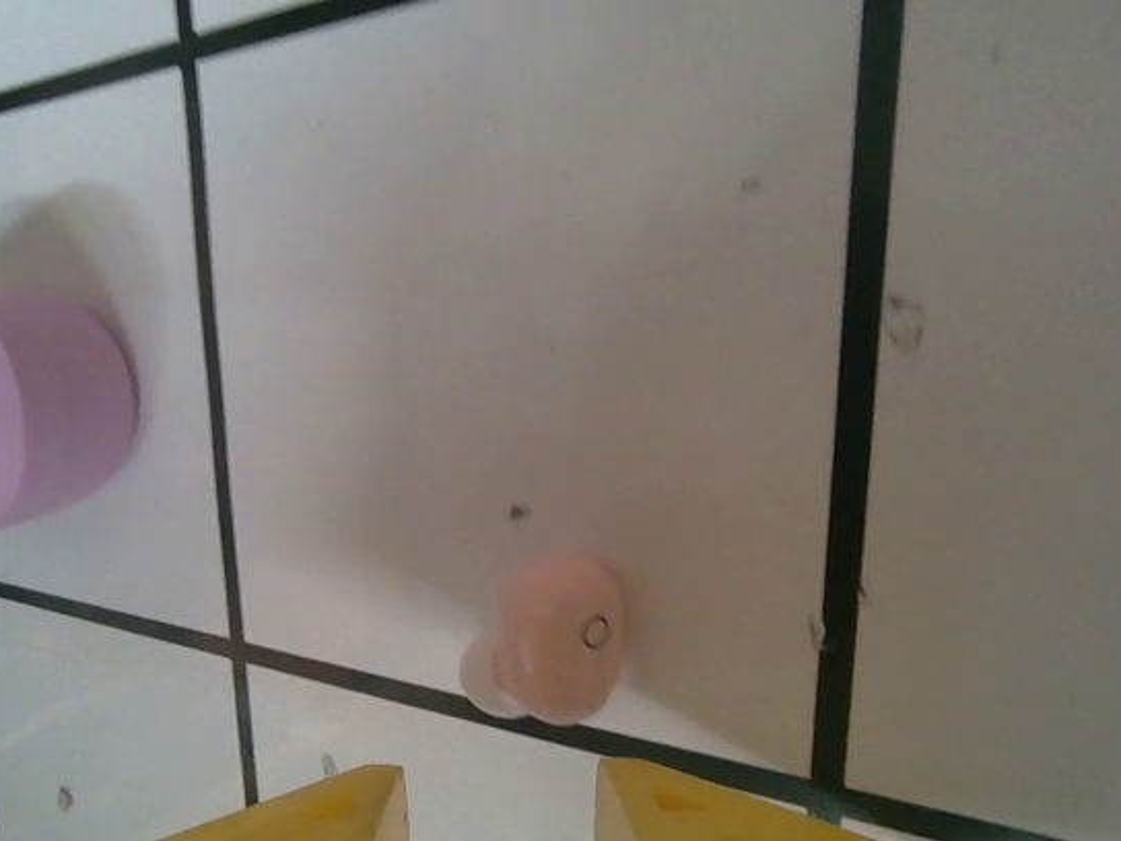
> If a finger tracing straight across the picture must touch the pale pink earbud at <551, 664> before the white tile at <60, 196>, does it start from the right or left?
Right.
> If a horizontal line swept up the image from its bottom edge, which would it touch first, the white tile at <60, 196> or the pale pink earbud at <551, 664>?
The pale pink earbud.
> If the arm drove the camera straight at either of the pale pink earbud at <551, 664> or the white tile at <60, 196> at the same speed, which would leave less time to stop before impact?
The pale pink earbud.
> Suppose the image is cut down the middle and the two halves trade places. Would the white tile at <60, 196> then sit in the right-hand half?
Yes.
